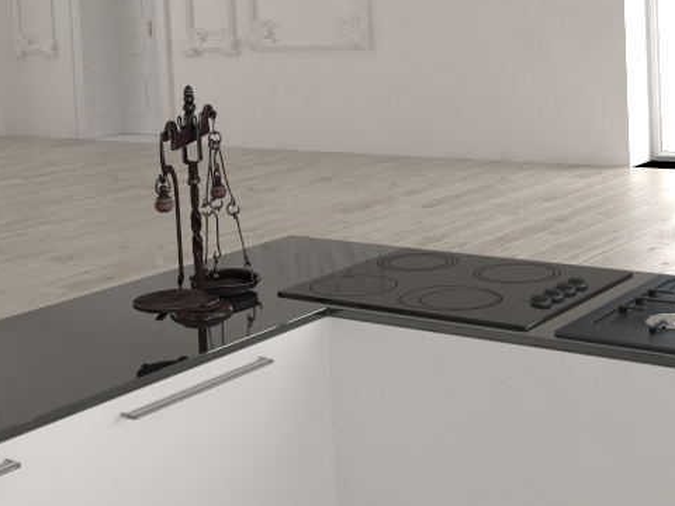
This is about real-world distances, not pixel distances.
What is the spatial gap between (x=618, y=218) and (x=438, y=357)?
582 centimetres

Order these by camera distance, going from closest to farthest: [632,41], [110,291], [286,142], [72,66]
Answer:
[110,291] → [632,41] → [286,142] → [72,66]

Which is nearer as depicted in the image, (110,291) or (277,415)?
(277,415)

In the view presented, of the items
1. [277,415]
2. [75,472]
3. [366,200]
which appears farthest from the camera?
[366,200]

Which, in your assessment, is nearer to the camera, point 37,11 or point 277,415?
point 277,415

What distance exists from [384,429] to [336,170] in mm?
8235

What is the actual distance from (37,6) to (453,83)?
5.73 meters

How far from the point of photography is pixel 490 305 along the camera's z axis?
260 cm

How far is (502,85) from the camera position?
10.8 m

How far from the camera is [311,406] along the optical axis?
2.68 meters

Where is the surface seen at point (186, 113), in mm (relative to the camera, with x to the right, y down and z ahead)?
(-316, -291, 2592)

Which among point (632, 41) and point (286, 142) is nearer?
point (632, 41)

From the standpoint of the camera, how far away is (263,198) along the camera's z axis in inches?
376

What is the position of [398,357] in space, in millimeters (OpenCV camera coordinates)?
(125, 209, 2596)

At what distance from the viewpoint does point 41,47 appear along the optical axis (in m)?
14.3

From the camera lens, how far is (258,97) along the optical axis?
1252 centimetres

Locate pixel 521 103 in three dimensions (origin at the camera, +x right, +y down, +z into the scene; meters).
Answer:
(1.59, -1.29, 10.71)

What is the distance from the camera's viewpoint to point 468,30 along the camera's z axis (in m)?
10.9

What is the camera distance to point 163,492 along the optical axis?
7.71 ft

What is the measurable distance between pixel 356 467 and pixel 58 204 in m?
7.42

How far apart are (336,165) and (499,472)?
28.7 feet

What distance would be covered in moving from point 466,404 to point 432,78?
892 centimetres

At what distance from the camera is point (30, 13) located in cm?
1441
